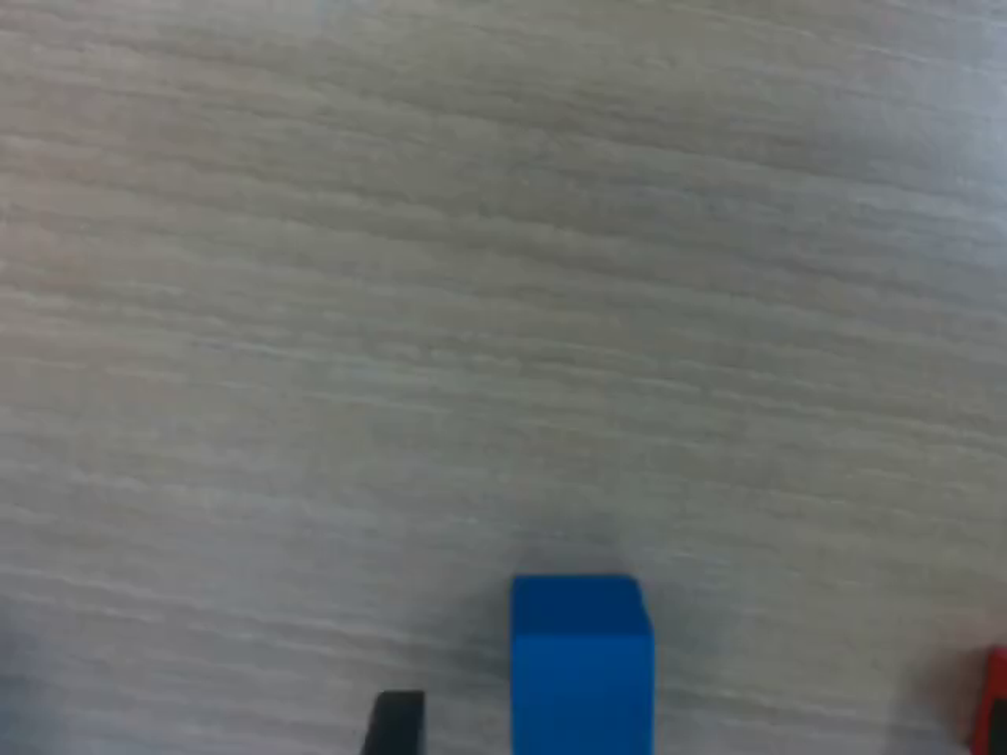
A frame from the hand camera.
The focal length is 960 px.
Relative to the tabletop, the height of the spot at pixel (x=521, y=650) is 2.6 centimeters.
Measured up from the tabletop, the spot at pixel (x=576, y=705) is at 2.7 centimeters.
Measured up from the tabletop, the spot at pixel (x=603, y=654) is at 2.6 centimeters.
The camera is 17.9 centimeters above the tabletop.
